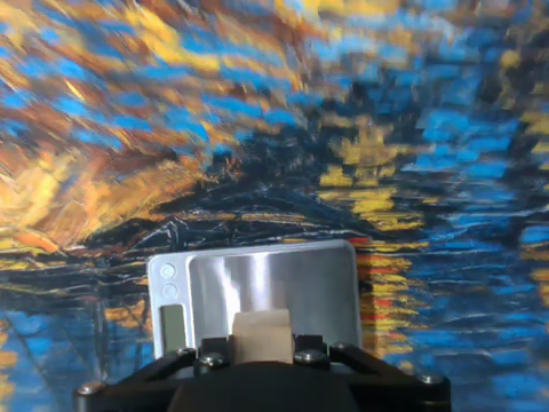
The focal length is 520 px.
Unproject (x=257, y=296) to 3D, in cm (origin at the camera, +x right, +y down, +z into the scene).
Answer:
(-1.0, 5.3, 30.1)

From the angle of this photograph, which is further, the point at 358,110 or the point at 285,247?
the point at 358,110

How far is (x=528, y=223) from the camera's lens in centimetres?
34.8

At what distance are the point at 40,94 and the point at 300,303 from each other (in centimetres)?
21.4

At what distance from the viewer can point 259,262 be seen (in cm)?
30.2

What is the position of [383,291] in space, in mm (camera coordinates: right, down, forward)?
(74, 58, 351)

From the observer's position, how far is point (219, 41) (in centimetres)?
33.4

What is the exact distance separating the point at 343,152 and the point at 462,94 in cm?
8.6

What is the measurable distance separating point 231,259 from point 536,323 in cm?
21.5

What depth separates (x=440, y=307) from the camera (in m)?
0.353

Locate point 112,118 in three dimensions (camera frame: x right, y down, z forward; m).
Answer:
(-0.106, -0.057, 0.337)

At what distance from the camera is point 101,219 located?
34.3 centimetres

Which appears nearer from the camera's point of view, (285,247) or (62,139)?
(285,247)

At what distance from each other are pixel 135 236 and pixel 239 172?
8.2 cm

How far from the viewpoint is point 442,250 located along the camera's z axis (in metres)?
0.349

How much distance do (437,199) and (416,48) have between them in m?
0.100

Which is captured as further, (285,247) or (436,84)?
(436,84)

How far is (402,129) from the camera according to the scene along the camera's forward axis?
1.121 feet

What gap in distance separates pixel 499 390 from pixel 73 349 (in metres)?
0.292

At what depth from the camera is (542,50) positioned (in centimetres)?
33.8

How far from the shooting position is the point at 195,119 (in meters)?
0.339
